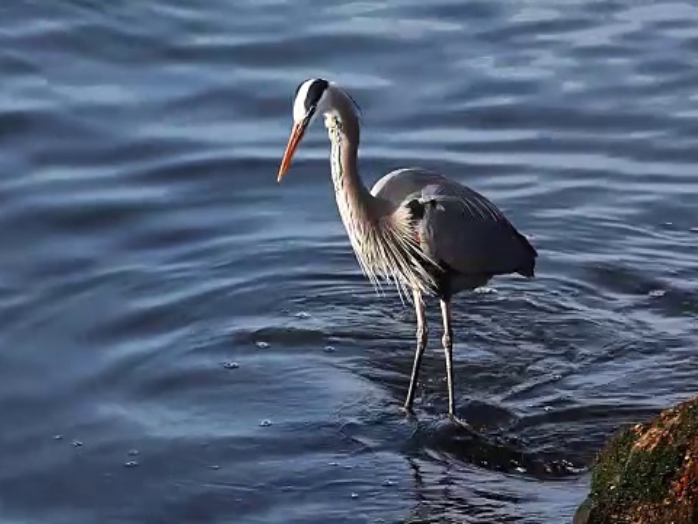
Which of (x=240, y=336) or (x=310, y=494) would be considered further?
(x=240, y=336)

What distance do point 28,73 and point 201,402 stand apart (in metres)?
10.2

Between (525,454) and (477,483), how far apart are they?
22.2 inches

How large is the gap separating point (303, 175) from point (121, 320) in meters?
4.62

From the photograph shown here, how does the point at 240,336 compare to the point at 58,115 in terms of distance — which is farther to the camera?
the point at 58,115

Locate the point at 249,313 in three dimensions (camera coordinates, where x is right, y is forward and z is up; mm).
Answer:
(-512, 17265, -266)

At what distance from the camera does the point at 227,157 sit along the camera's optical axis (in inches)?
865

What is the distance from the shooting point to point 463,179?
21.0m

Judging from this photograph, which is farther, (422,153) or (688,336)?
(422,153)

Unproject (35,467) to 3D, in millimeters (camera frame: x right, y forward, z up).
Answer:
(-1306, 13978, -857)

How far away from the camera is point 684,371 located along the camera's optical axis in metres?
15.5

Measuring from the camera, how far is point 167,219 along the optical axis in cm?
1996

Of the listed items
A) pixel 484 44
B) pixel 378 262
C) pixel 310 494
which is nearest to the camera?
pixel 310 494

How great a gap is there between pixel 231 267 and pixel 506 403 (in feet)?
12.0

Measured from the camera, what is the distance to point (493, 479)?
44.1 feet

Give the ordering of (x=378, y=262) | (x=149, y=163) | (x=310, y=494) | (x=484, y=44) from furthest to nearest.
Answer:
(x=484, y=44) > (x=149, y=163) > (x=378, y=262) > (x=310, y=494)

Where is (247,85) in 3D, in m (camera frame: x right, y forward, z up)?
(-0.75, 24.76, 1.30)

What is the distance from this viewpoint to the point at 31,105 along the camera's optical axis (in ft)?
77.4

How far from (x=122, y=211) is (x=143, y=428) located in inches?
220

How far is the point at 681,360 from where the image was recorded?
1584 centimetres

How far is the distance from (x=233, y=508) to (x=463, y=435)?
1.61 metres

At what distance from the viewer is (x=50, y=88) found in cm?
2451

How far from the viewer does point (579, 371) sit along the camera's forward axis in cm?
1570
